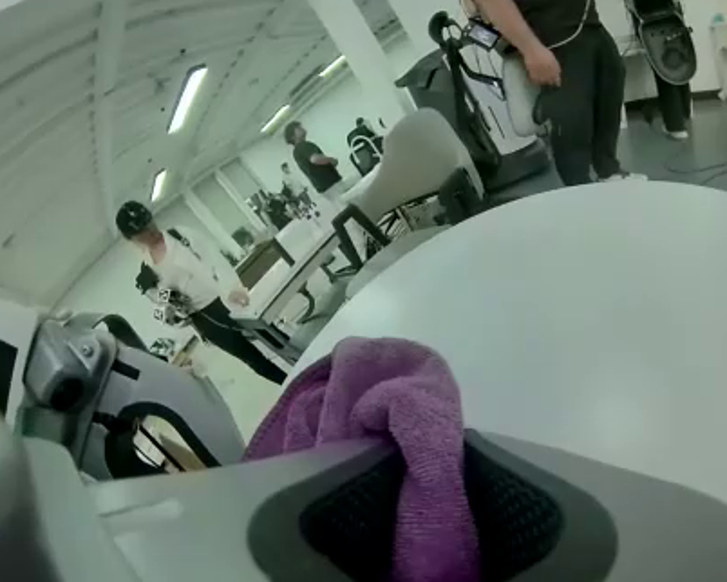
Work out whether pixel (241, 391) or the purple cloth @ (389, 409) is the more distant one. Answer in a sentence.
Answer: The farther one is pixel (241, 391).
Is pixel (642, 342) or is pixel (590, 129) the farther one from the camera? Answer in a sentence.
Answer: It's pixel (590, 129).
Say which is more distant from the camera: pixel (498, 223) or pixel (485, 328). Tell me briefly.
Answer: Looks like pixel (498, 223).
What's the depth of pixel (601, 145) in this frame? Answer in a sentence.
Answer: That's 89.1 centimeters.
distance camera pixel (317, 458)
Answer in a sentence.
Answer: It's 7.7 centimeters away.
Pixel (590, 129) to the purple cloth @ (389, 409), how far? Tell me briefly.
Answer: roughly 135.1 centimeters
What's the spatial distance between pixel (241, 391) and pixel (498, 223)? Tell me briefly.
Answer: Just about 284.8 centimeters.
